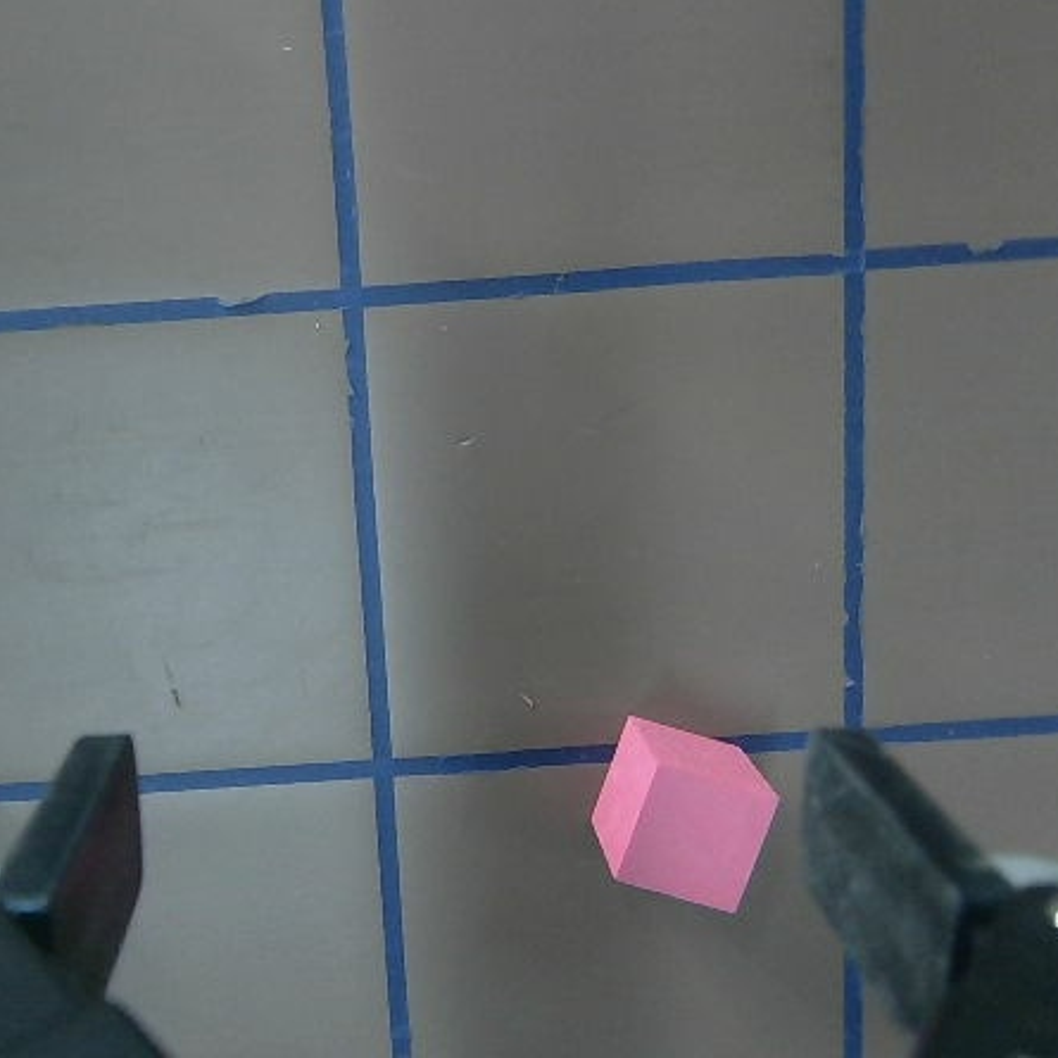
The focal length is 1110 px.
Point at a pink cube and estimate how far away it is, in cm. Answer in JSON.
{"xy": [685, 809], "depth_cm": 49.8}
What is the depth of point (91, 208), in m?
0.52
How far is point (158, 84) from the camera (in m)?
0.51
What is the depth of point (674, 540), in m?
0.55
